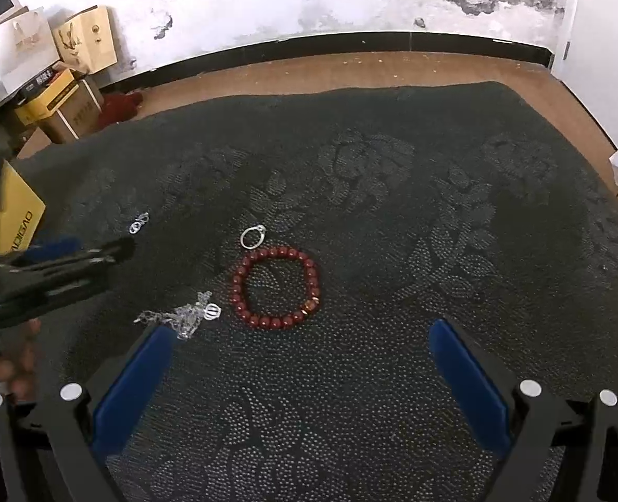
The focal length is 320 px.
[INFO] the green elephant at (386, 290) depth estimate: can't see any green elephant
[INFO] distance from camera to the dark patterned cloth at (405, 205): 9.9 inches
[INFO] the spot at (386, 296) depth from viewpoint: 8.4 inches
